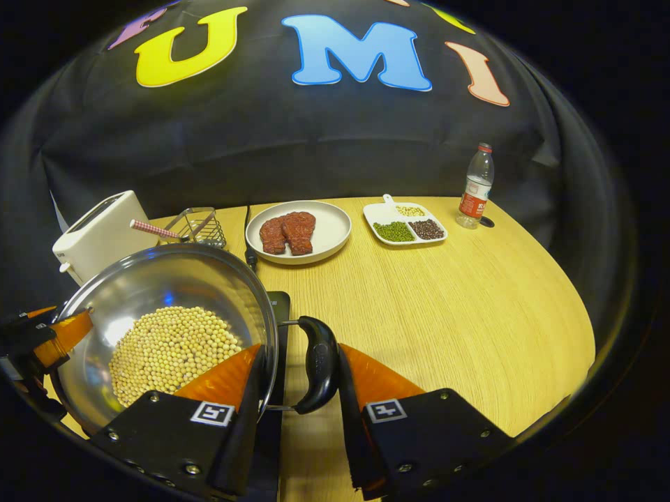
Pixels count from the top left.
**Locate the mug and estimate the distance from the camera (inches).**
The camera can't see the mug from here.

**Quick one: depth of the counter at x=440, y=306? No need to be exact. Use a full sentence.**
The counter at x=440, y=306 has a depth from the camera of 12 in.

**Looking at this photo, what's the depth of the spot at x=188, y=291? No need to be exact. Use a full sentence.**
The spot at x=188, y=291 has a depth from the camera of 8 in.

